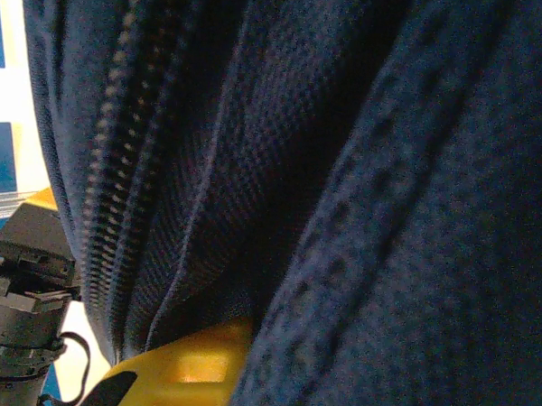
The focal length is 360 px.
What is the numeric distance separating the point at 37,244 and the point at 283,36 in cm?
28.1

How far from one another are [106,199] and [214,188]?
0.021 meters

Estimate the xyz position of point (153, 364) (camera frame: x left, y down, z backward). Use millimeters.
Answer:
(22, 30, -65)

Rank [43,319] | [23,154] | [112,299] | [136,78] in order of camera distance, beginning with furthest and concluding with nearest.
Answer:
[23,154]
[43,319]
[112,299]
[136,78]

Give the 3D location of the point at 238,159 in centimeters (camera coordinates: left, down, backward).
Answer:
(0.6, -0.7, -6.1)

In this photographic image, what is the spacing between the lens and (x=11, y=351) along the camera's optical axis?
24.7 centimetres

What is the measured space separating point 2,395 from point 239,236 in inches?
11.52

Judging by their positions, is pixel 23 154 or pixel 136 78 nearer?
pixel 136 78

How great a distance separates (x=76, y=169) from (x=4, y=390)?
0.281 m

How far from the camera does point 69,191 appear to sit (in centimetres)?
6.9

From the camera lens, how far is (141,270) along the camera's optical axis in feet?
0.235

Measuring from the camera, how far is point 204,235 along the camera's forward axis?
0.216 feet

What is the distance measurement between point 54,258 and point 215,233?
0.258 metres

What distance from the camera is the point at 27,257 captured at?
26.5 centimetres

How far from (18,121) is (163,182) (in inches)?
27.51

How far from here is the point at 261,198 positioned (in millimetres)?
65

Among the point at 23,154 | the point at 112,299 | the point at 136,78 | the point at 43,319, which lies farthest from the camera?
the point at 23,154

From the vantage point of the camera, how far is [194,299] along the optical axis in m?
0.077

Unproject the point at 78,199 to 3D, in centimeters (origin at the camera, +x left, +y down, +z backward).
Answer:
(3.7, -0.1, -6.7)

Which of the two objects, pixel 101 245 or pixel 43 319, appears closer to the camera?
pixel 101 245

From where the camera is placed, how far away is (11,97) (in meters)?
0.556

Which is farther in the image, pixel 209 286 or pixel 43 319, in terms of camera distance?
pixel 43 319

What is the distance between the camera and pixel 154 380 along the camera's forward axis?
60 mm
